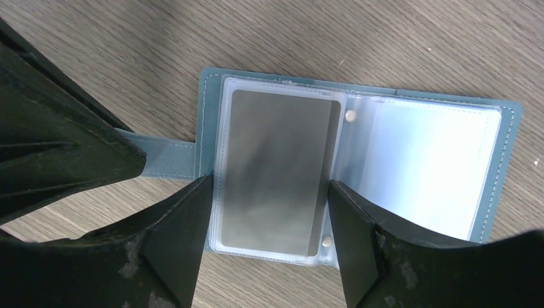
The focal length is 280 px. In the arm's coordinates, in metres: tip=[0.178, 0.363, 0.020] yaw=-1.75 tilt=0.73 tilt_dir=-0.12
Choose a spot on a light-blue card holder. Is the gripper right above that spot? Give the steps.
Light-blue card holder: at (424, 144)
Where the gripper would land: (267, 186)
Offset right in the picture ≈ 0.080 m
Offset up in the picture ≈ 0.024 m
Picture right, in the arm's axes = (cos(yaw), sin(yaw)) = (cos(-1.75), sin(-1.75)) = (-0.178, -0.984)
Picture up, in the arm's axes = (-sin(yaw), cos(yaw)) = (0.984, -0.178)
Move = offset right × picture right + offset up × picture up = 0.080 × (-0.178, -0.984) + 0.024 × (0.984, -0.178) = (0.009, -0.083) m
Goal = tip + move = (0.178, 0.363) + (0.009, -0.083) = (0.187, 0.280) m
Distance to move = √(0.009² + (-0.083)²) = 0.083 m
Lined up (within 0.02 m)? 0.083 ≥ 0.02, so no
